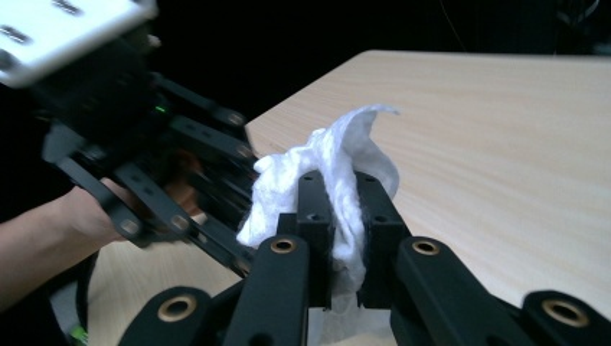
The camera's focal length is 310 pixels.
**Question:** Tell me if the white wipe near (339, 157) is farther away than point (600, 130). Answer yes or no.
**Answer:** no

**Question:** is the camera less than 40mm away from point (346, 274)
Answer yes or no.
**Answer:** no

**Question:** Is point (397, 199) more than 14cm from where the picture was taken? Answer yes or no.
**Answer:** yes

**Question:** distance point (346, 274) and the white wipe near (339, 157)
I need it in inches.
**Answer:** 1.4in

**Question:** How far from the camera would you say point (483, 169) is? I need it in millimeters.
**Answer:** 290mm

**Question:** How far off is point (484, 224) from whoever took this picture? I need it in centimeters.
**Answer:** 24.5cm

